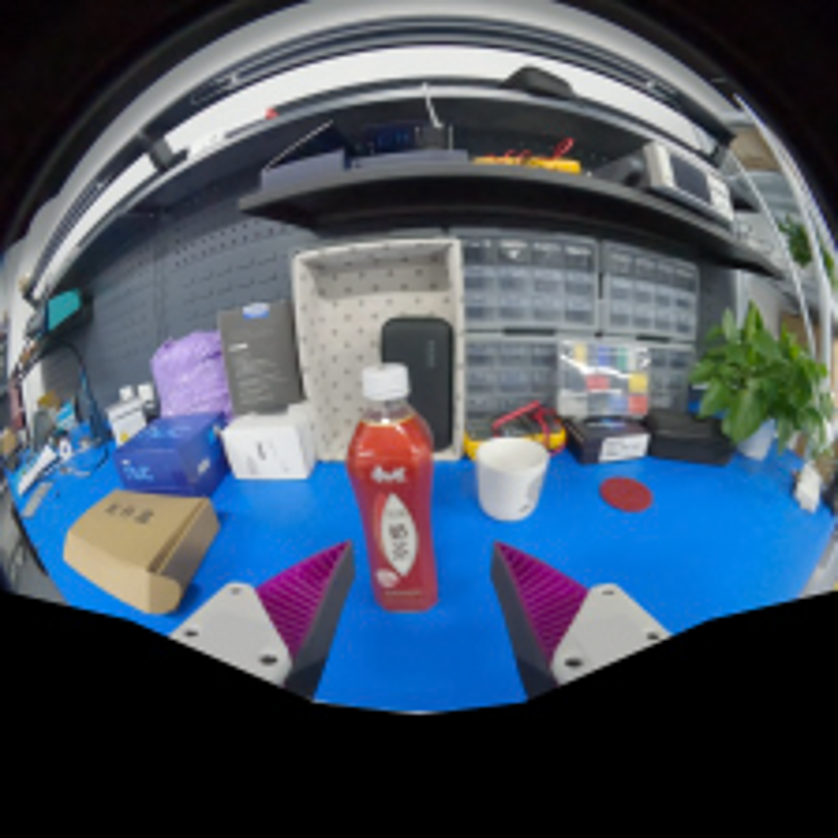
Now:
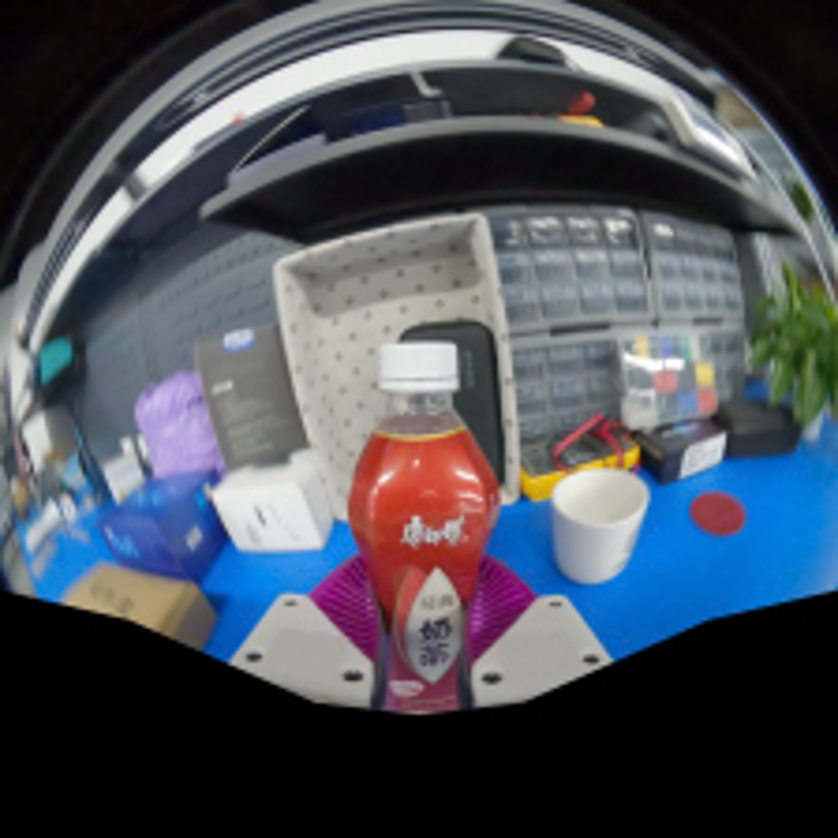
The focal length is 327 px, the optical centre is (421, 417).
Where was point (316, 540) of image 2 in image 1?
[302, 473]
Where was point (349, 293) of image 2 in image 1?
[349, 284]
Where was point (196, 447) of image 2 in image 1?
[207, 394]
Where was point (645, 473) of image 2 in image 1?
[568, 453]
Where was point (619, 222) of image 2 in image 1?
[579, 248]
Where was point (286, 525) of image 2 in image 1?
[280, 459]
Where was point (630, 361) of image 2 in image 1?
[567, 362]
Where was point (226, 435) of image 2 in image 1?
[236, 386]
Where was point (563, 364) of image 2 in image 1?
[511, 358]
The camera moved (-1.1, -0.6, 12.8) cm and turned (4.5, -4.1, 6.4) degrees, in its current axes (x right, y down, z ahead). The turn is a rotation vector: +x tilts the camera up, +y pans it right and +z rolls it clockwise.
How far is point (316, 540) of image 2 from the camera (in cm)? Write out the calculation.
Match in image 1: (302, 473)
Lens distortion: too large to triangulate
Estimated depth ≈ 38.0 cm
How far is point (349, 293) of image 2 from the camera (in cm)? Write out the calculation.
Match in image 1: (349, 284)
Lens distortion: too large to triangulate
Estimated depth ≈ 40.6 cm
